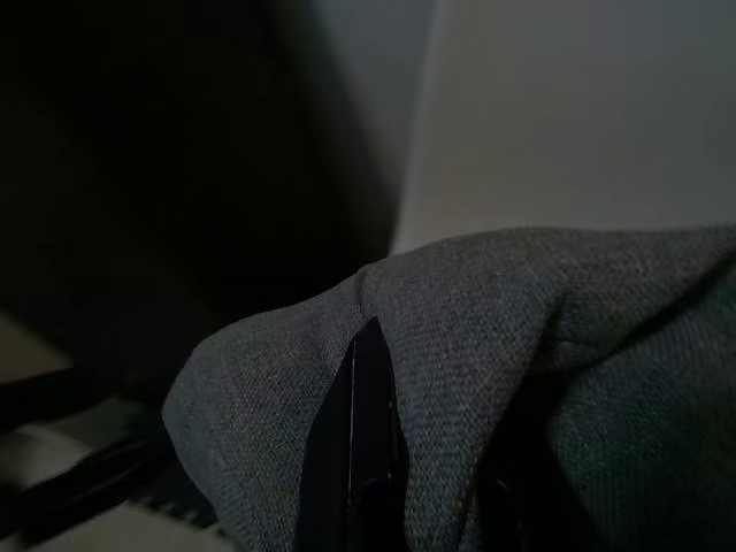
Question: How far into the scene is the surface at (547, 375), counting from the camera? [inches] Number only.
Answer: 3.4

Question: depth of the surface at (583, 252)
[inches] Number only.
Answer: 3.0

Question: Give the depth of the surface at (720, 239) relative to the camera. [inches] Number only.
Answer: 3.0

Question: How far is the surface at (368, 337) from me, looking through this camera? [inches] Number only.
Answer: 3.6

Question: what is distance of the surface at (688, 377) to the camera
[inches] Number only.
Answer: 3.2

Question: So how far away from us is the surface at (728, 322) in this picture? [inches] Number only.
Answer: 3.1

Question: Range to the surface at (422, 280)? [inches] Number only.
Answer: 3.6

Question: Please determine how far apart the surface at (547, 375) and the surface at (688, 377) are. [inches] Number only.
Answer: 0.9

